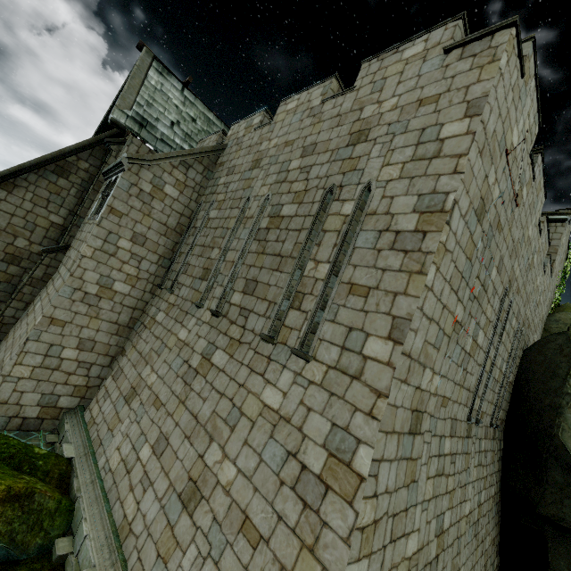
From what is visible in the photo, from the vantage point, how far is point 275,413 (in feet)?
15.8

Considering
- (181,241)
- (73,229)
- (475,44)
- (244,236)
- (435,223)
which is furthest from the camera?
(73,229)

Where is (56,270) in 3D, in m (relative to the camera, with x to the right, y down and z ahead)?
(-9.22, -0.59, 11.50)

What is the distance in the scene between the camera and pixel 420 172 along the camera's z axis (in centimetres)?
492

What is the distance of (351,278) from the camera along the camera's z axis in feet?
16.6

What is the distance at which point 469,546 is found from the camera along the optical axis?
23.9ft

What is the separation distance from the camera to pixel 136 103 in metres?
13.4

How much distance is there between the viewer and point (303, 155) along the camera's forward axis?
297 inches

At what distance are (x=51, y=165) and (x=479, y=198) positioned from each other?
14.5 meters

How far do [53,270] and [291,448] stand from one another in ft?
39.9

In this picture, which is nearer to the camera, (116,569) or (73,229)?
(116,569)

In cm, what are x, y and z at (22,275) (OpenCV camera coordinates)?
(-1038, -41, 1128)

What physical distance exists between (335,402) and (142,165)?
9861 millimetres

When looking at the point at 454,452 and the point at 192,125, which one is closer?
the point at 454,452

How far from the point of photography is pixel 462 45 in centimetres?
534

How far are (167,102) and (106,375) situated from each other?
13.9 m

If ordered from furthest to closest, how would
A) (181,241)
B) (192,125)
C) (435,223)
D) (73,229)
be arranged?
(192,125), (73,229), (181,241), (435,223)

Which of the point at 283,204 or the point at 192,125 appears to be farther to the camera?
the point at 192,125

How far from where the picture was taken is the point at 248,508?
13.8 ft

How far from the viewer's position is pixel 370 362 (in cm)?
425

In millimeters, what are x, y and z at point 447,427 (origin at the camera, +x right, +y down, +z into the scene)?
(3341, 2936, 5891)

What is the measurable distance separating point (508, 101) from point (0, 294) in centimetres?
1652

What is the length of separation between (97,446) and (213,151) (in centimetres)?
1039
